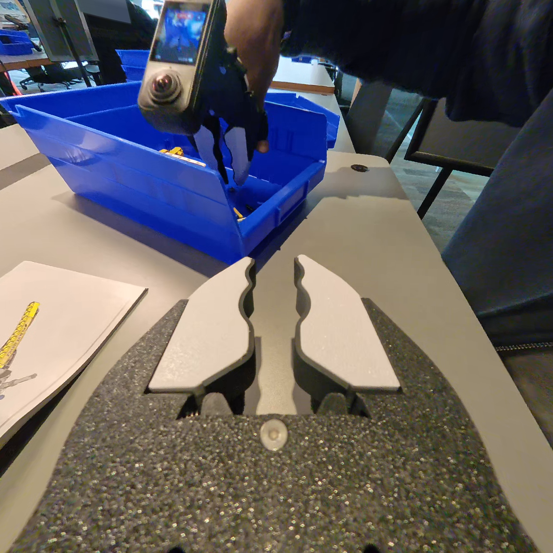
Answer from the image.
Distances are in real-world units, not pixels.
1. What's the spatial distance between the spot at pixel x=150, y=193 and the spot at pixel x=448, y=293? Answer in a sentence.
My estimate is 12.2in.
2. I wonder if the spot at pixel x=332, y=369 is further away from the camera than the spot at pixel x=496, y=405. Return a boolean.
false
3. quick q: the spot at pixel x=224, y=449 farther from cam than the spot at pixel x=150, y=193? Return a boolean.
false
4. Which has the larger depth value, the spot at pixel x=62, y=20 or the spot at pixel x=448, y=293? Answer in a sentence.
The spot at pixel x=62, y=20 is farther.
